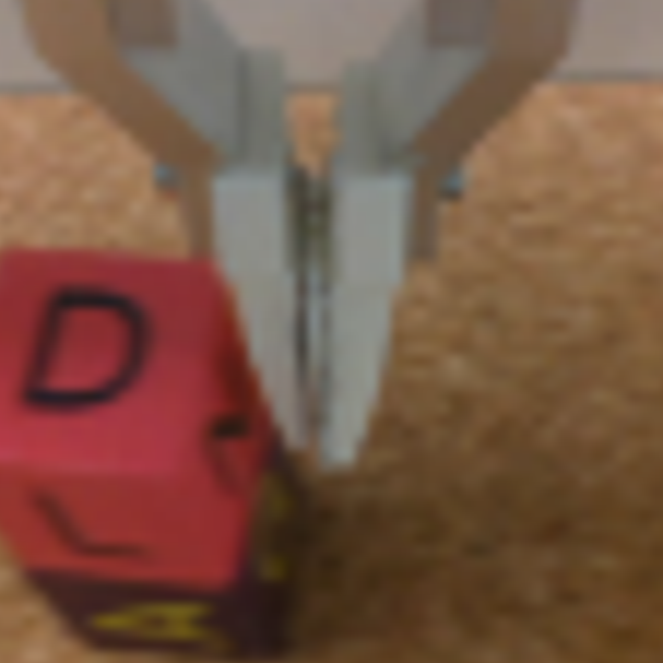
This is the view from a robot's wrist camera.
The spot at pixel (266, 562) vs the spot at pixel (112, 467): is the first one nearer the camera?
nope
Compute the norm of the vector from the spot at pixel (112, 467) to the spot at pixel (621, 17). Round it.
6 inches
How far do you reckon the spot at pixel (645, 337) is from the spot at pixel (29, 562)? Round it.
5 inches
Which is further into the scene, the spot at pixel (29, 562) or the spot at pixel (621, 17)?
the spot at pixel (621, 17)
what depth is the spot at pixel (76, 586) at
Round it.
7 inches
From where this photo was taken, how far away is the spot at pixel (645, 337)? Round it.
9 inches
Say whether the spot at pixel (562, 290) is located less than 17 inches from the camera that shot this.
yep
